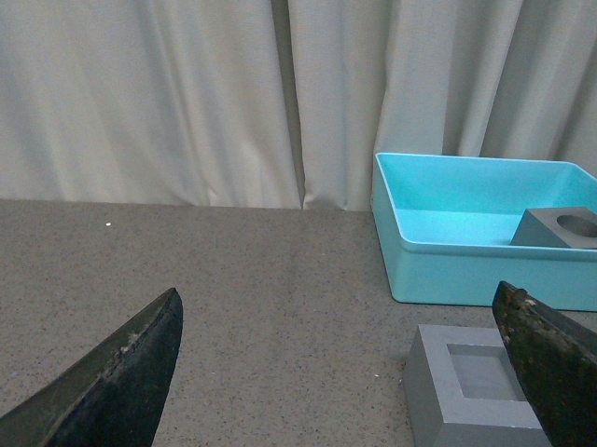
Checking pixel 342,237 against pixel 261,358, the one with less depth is pixel 261,358.
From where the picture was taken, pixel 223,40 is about 51.0cm away.
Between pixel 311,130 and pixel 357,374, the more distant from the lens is pixel 311,130.
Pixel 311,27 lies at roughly 47.7cm from the camera.
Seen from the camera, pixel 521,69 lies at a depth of 54.7cm.
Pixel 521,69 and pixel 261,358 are 54.8cm apart.
